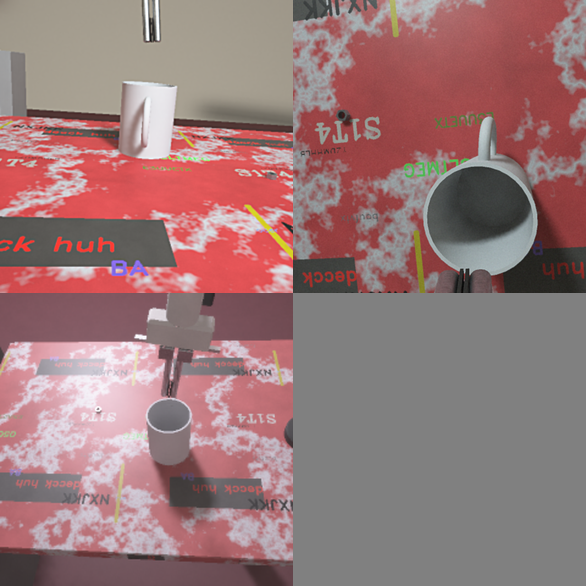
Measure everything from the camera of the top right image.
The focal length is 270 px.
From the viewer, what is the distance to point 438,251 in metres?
0.209

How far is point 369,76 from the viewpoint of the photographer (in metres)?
0.339

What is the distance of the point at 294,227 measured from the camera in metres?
0.375

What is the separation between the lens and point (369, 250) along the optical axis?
1.141 feet

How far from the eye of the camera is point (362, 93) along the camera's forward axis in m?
0.342

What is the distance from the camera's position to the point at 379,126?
0.338 metres

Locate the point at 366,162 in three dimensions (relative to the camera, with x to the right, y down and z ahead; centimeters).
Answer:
(-8.5, 1.9, 34.4)

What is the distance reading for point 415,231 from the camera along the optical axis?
331 mm

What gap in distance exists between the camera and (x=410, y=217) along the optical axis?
33.2 centimetres

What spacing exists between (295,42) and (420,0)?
0.535 feet

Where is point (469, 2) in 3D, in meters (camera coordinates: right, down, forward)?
(0.034, -0.161, 0.303)

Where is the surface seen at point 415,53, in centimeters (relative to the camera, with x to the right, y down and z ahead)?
(-2.6, -10.7, 32.2)

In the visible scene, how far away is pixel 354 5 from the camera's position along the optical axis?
34.1 cm
